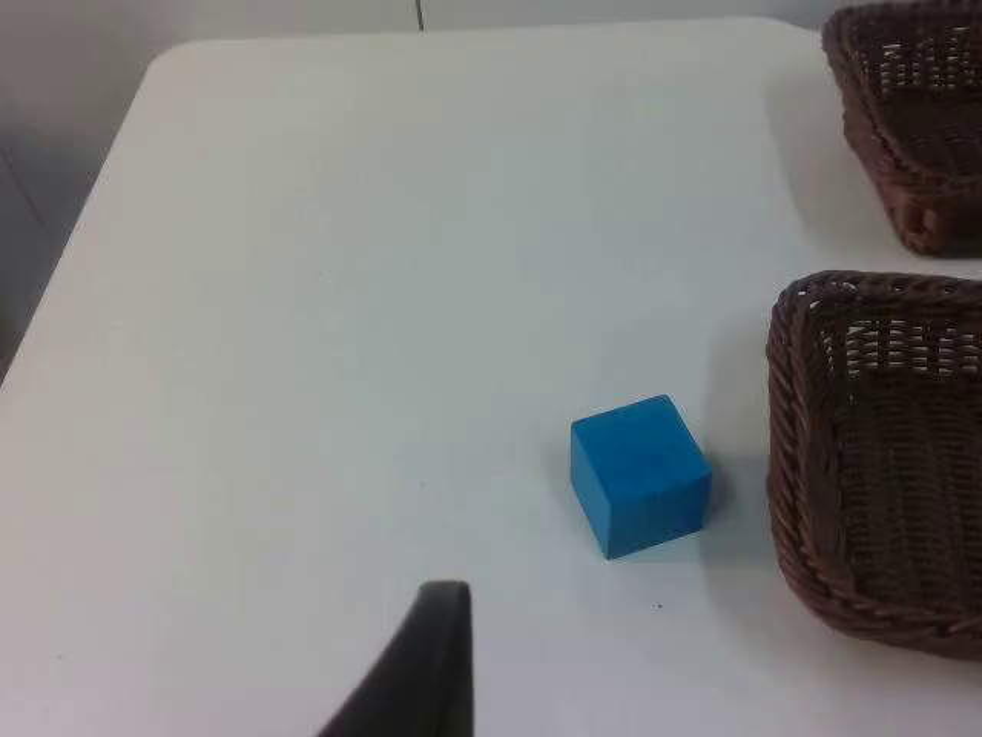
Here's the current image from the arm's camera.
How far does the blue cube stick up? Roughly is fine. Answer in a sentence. I'd say 5 cm.
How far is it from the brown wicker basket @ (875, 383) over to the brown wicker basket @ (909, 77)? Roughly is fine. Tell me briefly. Somewhere around 26 cm.
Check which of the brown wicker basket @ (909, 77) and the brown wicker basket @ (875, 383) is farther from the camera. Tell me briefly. The brown wicker basket @ (909, 77), by depth.
